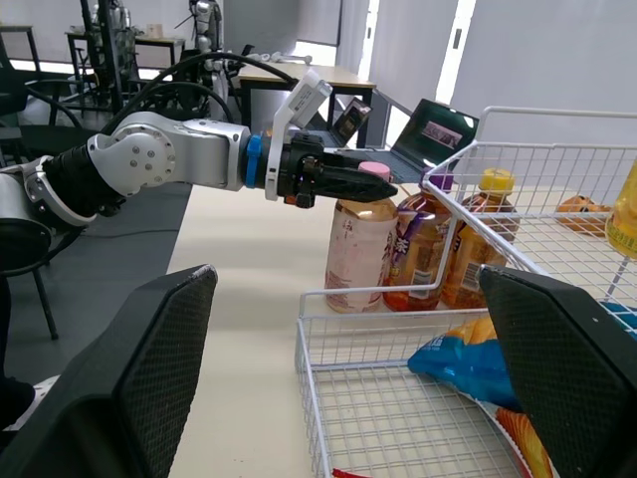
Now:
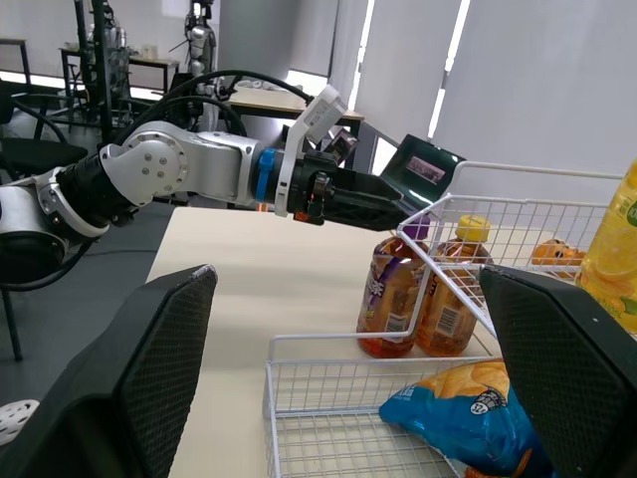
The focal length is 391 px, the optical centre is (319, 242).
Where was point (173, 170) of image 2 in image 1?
moved
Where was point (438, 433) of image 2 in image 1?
[469, 378]
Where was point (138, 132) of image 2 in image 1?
moved
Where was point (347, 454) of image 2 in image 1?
[380, 402]
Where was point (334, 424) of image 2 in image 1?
[365, 376]
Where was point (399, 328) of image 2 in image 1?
[425, 283]
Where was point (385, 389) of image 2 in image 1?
[413, 343]
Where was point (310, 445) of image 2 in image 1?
[343, 395]
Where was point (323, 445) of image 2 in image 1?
[356, 395]
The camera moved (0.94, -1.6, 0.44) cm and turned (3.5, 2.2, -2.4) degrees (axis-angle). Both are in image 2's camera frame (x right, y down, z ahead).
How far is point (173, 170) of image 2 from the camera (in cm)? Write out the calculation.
In image 1: it moved, so can't triangulate
Estimated depth ≈ 32.7 cm
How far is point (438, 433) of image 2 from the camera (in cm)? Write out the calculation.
In image 1: (469, 378)
Lens distortion: small
Without the rotation = (469, 378) rotated by (-3.5, -2.2, 2.4) degrees = (449, 409)
Disparity in y = 409 - 433 = -24 px
Pixels from centre = 409 - 242 = 167 px
Depth = (focal length × move down - pixels from centre × move ahead) / disparity = (391 × (-1.6) - 167 × 0.44) / (-24) = (-625.6 - 73.48) / (-24) = -699.08 / (-24) = 29.1 cm
